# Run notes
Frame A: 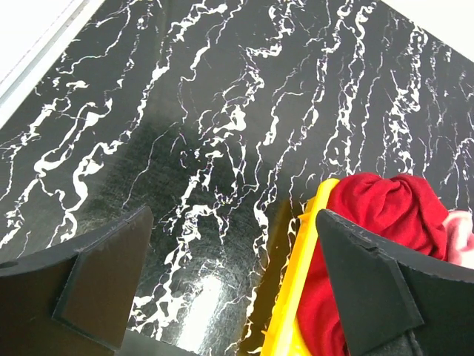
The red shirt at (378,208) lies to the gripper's right.
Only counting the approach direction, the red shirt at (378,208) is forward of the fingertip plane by 108 mm.
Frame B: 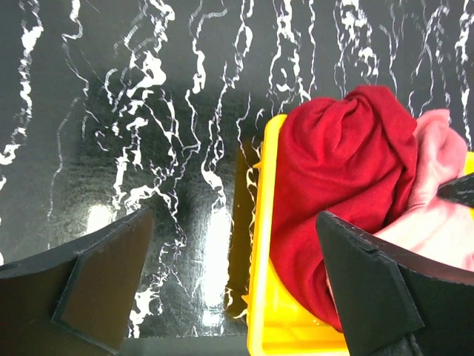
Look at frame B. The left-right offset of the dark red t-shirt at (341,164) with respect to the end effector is 104 mm right.
